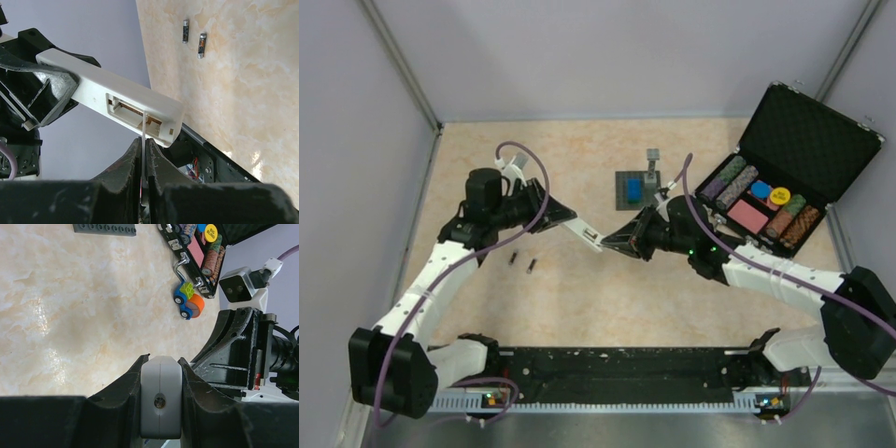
What depth would a depth sensor at the camera report for point (68, 243)? A rough figure will do. -> about 301 millimetres
How long would a straight line from the small toy car at pixel (188, 302) to point (98, 388) be? A rough figure will do. -> about 305 millimetres
Estimate how far from the lens point (87, 281) is. A rough figure will do. -> about 329 millimetres
